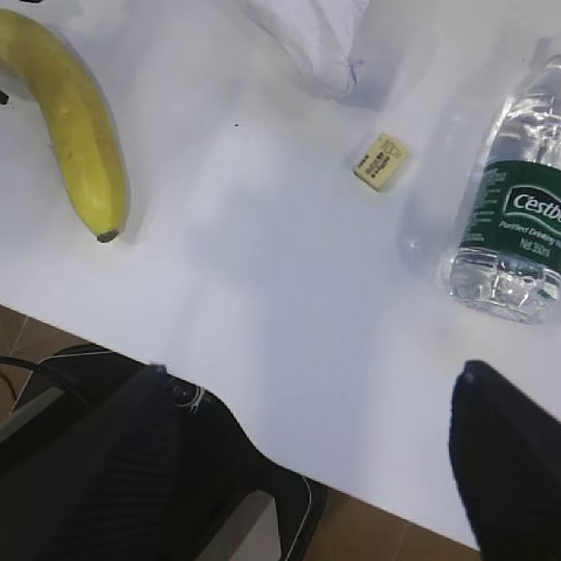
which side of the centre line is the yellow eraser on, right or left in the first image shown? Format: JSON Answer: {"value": "right"}
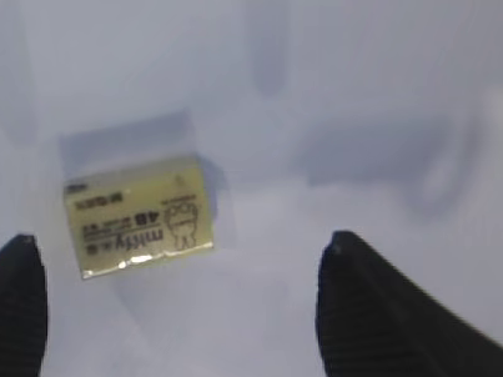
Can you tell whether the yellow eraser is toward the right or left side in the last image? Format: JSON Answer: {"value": "left"}
